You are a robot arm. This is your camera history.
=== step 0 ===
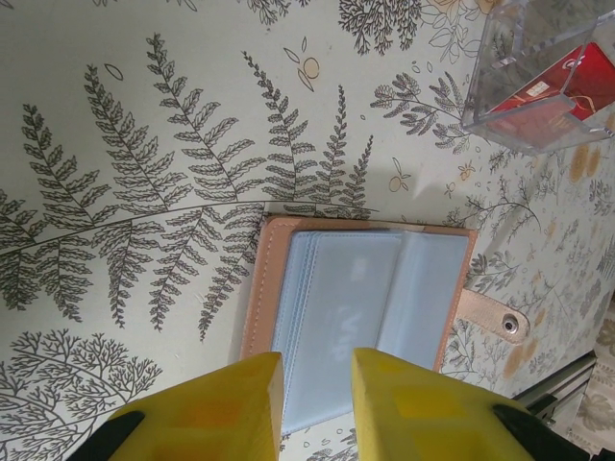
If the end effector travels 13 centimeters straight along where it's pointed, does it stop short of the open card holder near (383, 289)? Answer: No.
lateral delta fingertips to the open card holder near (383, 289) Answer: Right 3.4 centimeters.
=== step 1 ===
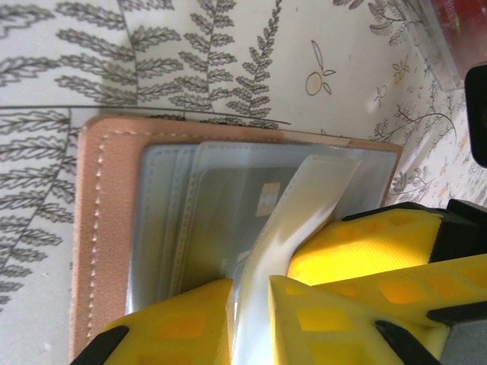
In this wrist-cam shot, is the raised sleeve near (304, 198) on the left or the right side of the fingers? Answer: Right.
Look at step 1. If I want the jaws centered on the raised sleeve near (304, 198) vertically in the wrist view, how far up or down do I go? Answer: Up 1.8 centimeters.
